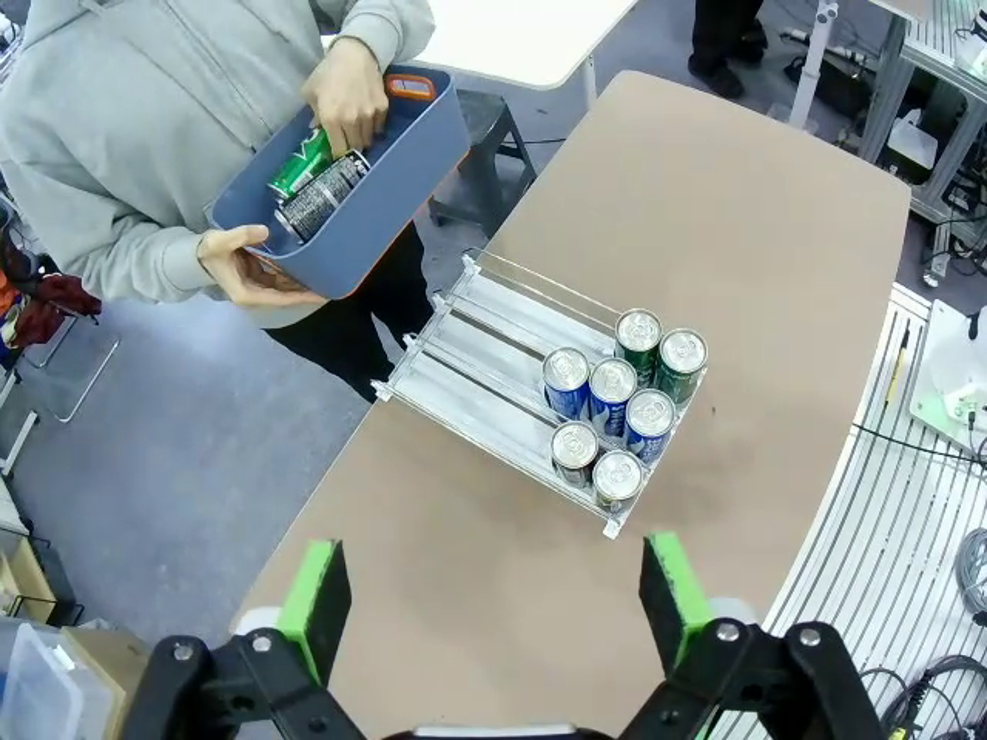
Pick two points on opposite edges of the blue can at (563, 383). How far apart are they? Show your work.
Actual span: about 4.6 cm
Edge pixels: (545, 383), (588, 383)
Span in pixels = 588 - 545 = 43 px
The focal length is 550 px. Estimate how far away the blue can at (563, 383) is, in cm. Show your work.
Distance from the camera = focal length * actual span / span in pixels = 550 * 4.6 / 43 = 58.8 cm
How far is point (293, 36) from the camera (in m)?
0.556
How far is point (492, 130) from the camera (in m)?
1.572
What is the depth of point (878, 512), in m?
0.699
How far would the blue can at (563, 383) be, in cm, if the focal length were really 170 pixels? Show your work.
Distance from the camera = focal length * actual span / span in pixels = 170 * 4.6 / 43 = 18.2 cm
